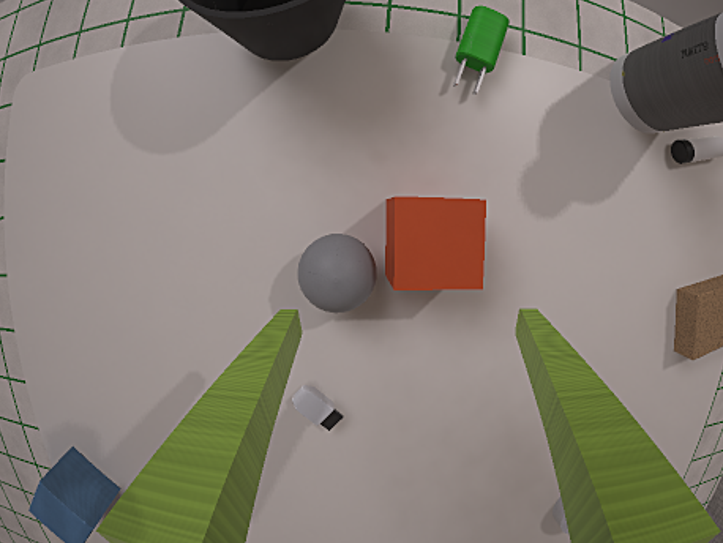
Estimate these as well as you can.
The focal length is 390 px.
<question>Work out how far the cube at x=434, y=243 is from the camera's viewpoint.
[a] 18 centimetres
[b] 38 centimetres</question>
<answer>[a]</answer>
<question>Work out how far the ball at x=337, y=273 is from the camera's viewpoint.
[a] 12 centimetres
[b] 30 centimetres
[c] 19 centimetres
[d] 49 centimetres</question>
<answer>[c]</answer>
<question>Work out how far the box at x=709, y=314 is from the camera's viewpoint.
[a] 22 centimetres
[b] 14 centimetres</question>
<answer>[a]</answer>
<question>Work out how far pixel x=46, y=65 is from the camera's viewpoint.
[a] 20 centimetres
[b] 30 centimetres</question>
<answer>[a]</answer>
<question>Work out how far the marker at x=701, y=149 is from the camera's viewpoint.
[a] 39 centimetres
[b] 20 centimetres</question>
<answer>[b]</answer>
